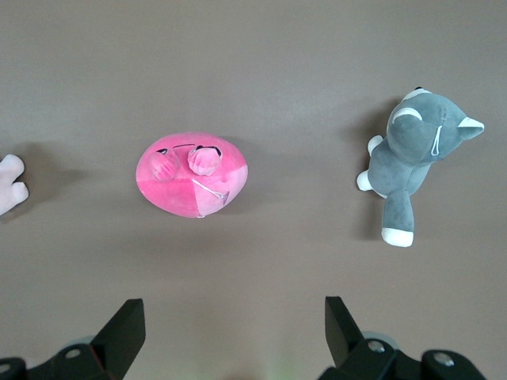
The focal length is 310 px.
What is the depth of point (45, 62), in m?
0.577
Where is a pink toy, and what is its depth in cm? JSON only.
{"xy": [191, 173], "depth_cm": 46.4}
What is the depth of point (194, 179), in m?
0.468
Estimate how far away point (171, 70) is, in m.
0.582
